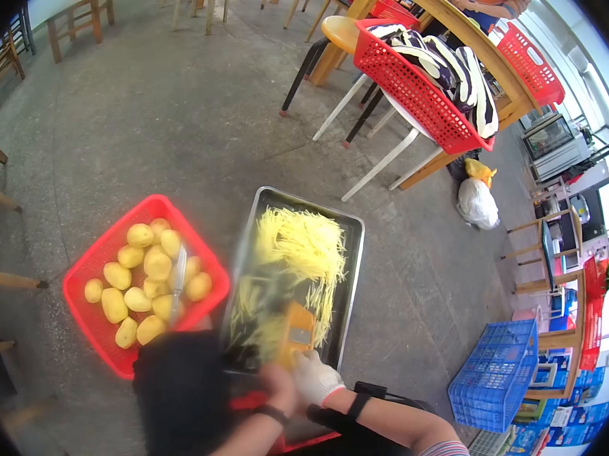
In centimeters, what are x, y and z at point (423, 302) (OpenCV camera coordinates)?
(50.4, 31.0, 86.3)

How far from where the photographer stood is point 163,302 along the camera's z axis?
488mm

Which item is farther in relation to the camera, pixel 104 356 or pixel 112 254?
pixel 112 254

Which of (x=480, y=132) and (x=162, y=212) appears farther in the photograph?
(x=162, y=212)

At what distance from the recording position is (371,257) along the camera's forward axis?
823mm

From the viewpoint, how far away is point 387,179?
929 mm

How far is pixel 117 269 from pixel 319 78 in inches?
42.69

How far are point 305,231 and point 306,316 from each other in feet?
0.826

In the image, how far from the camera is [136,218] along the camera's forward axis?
1.546 feet

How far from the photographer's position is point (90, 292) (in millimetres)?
352

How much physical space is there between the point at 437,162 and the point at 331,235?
521mm

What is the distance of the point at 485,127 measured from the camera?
0.346 m

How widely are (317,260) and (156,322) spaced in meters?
0.490

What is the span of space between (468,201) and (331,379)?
1141 millimetres

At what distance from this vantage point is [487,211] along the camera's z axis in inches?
40.03

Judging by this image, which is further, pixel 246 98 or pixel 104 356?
pixel 246 98

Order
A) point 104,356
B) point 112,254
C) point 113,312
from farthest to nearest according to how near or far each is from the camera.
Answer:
point 112,254, point 113,312, point 104,356

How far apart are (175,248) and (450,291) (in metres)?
1.127

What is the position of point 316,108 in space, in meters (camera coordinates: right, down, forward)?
(0.053, -0.510, 0.901)

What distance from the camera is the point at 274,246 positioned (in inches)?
26.74

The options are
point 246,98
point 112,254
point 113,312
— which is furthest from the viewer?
point 246,98

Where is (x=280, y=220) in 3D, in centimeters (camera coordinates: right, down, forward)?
(-7.2, -2.2, 69.9)

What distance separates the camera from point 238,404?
1.543 feet
